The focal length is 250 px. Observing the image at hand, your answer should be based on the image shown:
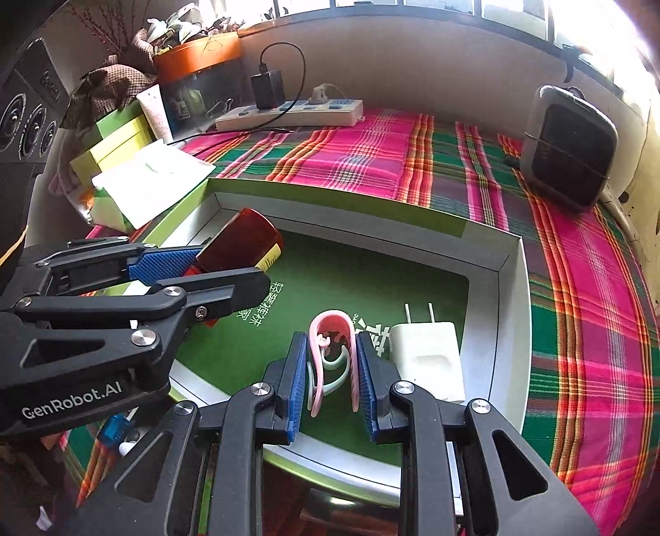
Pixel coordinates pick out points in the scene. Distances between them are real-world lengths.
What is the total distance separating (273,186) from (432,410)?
0.555ft

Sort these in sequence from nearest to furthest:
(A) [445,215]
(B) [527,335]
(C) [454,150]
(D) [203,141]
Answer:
(B) [527,335], (A) [445,215], (C) [454,150], (D) [203,141]

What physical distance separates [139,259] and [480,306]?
0.192 metres

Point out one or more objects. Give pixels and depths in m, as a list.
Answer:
- green-lined box (511, 264): 0.128 m

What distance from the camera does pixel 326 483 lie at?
0.215 ft

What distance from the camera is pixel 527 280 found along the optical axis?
0.102 meters

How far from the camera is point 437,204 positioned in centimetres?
19.9

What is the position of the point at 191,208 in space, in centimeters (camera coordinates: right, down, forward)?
(-11.5, -5.7, 18.5)

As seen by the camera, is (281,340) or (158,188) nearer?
(281,340)

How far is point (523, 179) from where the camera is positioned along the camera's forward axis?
0.227 m

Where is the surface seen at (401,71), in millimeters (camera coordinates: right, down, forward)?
(135, -379, 341)

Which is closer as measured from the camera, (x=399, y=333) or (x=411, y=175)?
(x=399, y=333)

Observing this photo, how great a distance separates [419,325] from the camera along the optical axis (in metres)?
0.113

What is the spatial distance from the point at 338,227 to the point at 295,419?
0.437 ft

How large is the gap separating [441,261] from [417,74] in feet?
1.339

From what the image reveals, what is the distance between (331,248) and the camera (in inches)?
6.81

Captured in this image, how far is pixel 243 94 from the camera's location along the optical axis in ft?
1.668

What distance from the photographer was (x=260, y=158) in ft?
0.914
